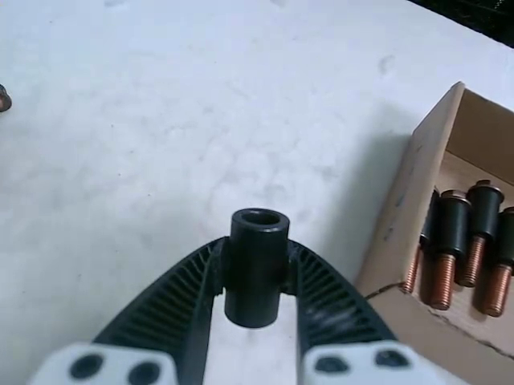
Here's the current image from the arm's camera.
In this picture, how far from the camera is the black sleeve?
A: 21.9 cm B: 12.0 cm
B
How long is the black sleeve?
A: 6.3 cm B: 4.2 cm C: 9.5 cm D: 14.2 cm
B
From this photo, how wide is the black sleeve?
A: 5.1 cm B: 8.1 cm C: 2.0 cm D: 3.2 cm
C
